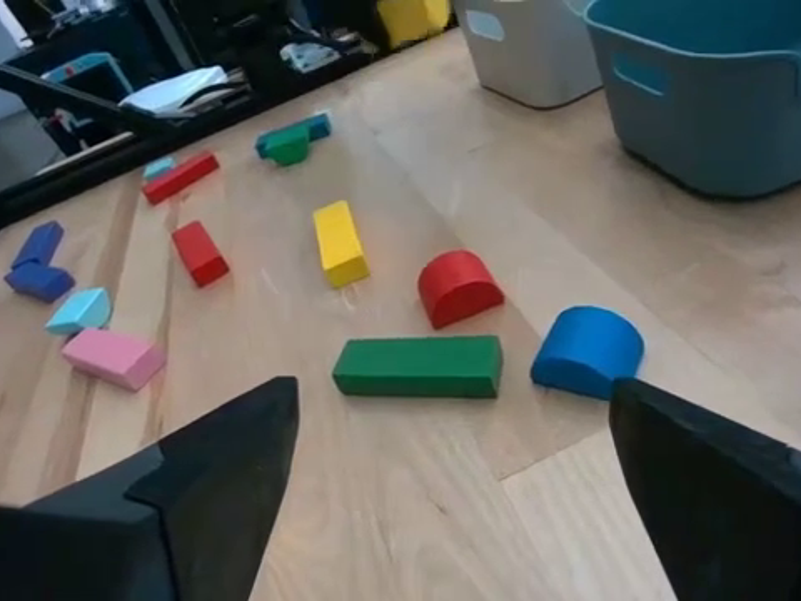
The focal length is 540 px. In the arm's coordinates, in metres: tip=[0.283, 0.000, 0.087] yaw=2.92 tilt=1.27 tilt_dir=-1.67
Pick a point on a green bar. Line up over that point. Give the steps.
Green bar: pixel (387, 366)
Spot straight below the gripper: (549, 585)
Offset right in the image ≈ -0.049 m
Offset up in the image ≈ 0.094 m
Image right, in the arm's axes = (cos(yaw), sin(yaw)) = (cos(2.92), sin(2.92)) = (-0.976, 0.220)
Image up, in the arm's axes = (-sin(yaw), cos(yaw)) = (-0.220, -0.976)
Move = offset right × image right + offset up × image up = -0.049 × (-0.976, 0.220) + 0.094 × (-0.220, -0.976) = (0.027, -0.103) m
New position = tip + move = (0.283, 0.000) + (0.027, -0.103) = (0.310, -0.103) m
Length of the move = √(0.027² + (-0.103)²) = 0.106 m
Already lined up (within 0.02 m)? 0.106 ≥ 0.02, so no
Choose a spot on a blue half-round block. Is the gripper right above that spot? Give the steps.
Blue half-round block: pixel (591, 351)
Spot straight below the gripper: (549, 585)
Offset right in the image ≈ 0.034 m
Offset up in the image ≈ 0.072 m
Image right, in the arm's axes = (cos(yaw), sin(yaw)) = (cos(2.92), sin(2.92)) = (-0.976, 0.220)
Image up, in the arm's axes = (-sin(yaw), cos(yaw)) = (-0.220, -0.976)
Move = offset right × image right + offset up × image up = 0.034 × (-0.976, 0.220) + 0.072 × (-0.220, -0.976) = (-0.049, -0.063) m
New position = tip + move = (0.283, 0.000) + (-0.049, -0.063) = (0.234, -0.063) m
Length of the move = √((-0.049)² + (-0.063)²) = 0.080 m
Lined up (within 0.02 m)? 0.080 ≥ 0.02, so no
